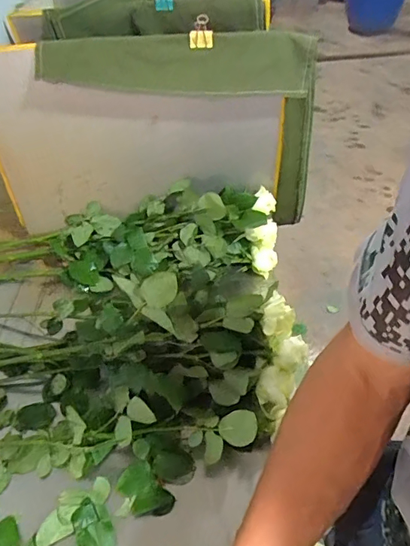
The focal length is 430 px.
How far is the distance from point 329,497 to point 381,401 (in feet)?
0.291

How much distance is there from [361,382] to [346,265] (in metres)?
1.470

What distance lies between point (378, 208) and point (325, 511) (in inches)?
74.68

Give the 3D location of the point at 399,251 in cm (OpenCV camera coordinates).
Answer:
(13.7, -1.5, 31.3)

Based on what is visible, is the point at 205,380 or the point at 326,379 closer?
the point at 326,379

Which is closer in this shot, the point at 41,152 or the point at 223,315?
the point at 223,315

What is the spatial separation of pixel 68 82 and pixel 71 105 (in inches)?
1.79

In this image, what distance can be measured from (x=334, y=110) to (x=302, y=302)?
1333mm

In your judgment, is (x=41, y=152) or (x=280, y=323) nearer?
(x=280, y=323)

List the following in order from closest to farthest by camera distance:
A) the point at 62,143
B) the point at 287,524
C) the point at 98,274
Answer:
the point at 287,524 → the point at 62,143 → the point at 98,274

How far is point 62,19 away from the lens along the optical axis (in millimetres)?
781

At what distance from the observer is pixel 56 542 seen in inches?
20.10

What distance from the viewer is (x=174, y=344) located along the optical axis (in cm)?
63.8

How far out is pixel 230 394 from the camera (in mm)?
602

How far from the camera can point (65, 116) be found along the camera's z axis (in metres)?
0.707

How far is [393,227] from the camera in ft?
1.062

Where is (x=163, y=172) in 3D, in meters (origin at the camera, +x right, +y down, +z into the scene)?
(-0.076, -0.183, 0.795)

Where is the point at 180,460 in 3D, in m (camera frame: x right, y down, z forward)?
(-0.033, 0.250, 0.573)

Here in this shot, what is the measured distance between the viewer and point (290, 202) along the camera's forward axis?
0.834m

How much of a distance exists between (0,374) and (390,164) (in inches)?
85.46

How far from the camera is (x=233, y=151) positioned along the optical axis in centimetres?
76.6

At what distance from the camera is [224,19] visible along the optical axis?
0.857m

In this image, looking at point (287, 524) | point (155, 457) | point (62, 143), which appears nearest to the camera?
point (287, 524)
